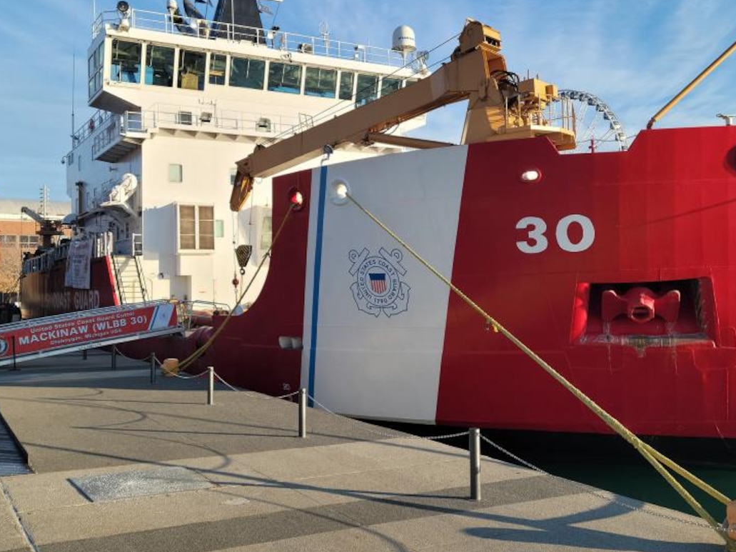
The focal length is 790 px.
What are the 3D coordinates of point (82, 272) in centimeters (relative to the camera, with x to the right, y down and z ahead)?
(-745, -10, 2083)

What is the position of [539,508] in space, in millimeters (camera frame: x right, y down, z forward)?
(1225, 1660, 5677)

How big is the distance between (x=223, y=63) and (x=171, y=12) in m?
4.75

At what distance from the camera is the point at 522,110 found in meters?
9.60

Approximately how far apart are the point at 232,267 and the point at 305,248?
7.30 m

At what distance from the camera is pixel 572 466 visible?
9491mm

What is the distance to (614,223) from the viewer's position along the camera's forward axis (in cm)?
853

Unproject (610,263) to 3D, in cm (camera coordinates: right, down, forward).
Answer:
(265, -13, 858)

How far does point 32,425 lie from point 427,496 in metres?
5.40

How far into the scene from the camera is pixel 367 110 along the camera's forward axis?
11.5 m

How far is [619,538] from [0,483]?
4.83m

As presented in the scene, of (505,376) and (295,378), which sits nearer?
(505,376)

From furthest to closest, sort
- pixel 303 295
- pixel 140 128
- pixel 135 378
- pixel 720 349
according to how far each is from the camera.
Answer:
pixel 140 128 > pixel 135 378 > pixel 303 295 > pixel 720 349

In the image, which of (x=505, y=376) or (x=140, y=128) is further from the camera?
(x=140, y=128)

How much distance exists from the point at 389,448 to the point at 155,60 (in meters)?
13.7

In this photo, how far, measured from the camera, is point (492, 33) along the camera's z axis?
9755 mm

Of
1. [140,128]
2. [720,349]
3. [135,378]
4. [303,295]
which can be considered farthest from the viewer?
[140,128]

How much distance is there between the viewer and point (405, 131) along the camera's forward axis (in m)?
19.5

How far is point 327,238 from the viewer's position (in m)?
10.5

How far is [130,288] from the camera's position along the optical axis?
17.9 meters

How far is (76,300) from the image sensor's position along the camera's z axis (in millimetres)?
22804

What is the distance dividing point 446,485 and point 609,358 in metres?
3.10

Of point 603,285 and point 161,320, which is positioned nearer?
point 603,285
